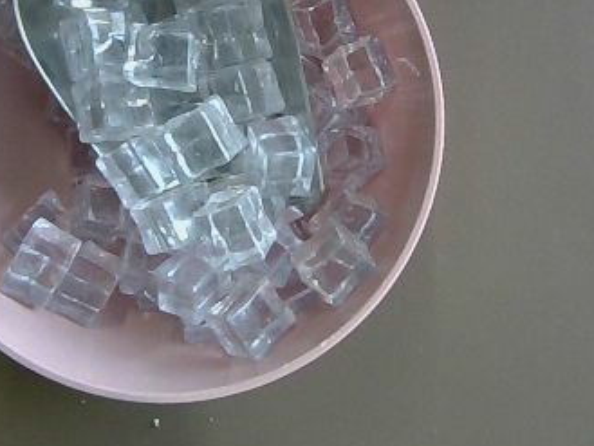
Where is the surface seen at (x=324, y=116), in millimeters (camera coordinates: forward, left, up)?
(342, -11, 44)

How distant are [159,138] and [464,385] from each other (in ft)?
0.625

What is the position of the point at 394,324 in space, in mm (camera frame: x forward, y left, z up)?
(397, -46, -47)

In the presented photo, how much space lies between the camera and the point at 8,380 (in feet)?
1.316

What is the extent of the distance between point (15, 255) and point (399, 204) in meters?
0.151

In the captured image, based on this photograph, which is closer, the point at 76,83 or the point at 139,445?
the point at 76,83

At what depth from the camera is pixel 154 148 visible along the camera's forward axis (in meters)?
0.307

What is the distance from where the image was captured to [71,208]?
351mm

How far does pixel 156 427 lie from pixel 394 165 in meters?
0.168

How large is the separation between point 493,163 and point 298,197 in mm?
124

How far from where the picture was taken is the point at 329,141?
13.66 inches

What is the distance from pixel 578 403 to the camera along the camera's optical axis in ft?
1.304

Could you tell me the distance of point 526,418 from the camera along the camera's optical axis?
15.67 inches

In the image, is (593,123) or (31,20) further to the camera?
(593,123)

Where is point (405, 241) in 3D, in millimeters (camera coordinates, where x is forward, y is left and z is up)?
(301, -39, -6)

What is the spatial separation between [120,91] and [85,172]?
0.072m

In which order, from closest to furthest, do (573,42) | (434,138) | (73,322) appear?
(434,138), (73,322), (573,42)

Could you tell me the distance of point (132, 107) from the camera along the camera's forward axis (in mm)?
307

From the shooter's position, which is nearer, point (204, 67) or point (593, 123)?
point (204, 67)

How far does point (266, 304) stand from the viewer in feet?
1.052

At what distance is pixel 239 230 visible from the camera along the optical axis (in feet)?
0.987

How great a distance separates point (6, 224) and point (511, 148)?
0.751 feet

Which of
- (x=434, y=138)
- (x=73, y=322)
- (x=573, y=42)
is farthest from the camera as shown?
(x=573, y=42)
